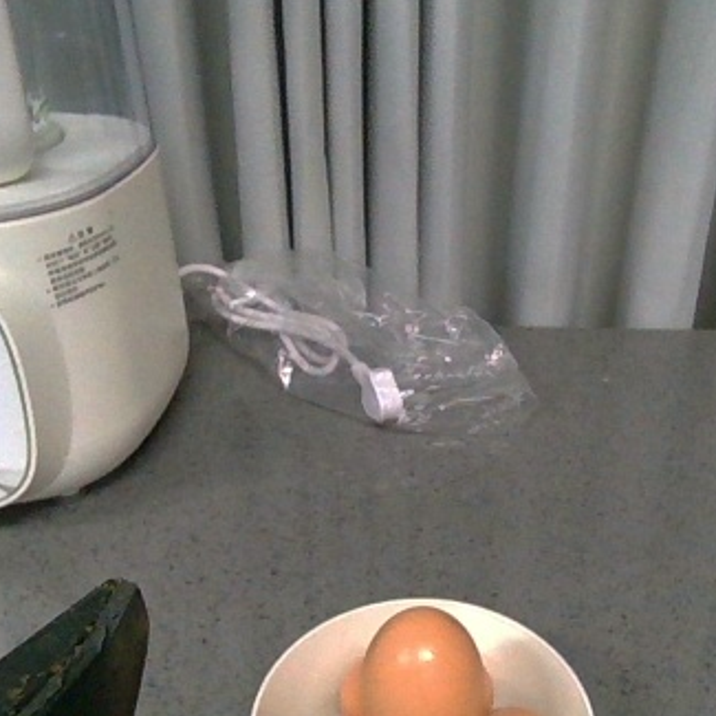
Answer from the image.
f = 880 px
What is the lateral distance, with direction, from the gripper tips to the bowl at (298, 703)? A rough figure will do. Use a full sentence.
The lateral offset of the bowl at (298, 703) from the gripper fingertips is 52 millimetres left.

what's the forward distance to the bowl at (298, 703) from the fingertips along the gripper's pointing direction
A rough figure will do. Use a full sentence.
The along-axis distance from the fingertips to the bowl at (298, 703) works out to 149 millimetres.

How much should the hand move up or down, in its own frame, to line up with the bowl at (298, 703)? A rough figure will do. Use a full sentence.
The TCP, moving up or down in gripper coordinates to center on the bowl at (298, 703), needs to go 185 millimetres down.

